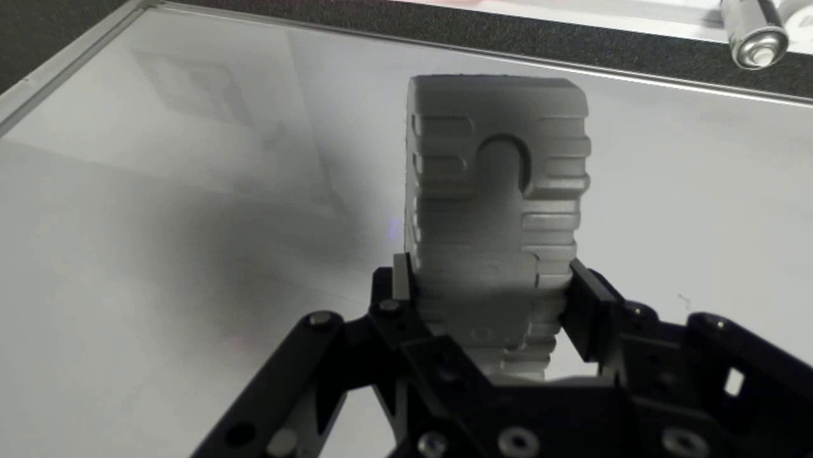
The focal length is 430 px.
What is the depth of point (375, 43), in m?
0.75
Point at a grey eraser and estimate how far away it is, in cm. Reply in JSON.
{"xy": [499, 220], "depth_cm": 14.3}
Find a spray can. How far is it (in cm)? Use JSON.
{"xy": [754, 32], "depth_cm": 64.8}
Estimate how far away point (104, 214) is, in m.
0.53
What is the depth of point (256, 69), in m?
0.71
